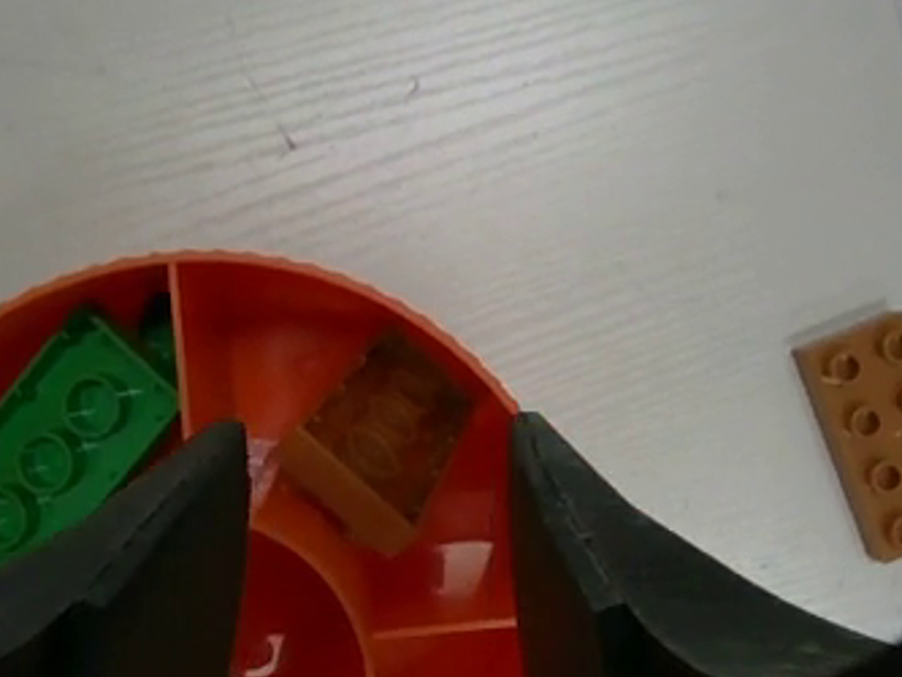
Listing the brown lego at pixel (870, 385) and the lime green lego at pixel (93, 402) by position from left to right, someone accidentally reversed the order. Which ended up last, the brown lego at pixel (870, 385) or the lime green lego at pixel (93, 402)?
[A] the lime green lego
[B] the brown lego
A
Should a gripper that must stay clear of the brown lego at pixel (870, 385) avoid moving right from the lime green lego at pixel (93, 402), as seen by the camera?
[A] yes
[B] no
A
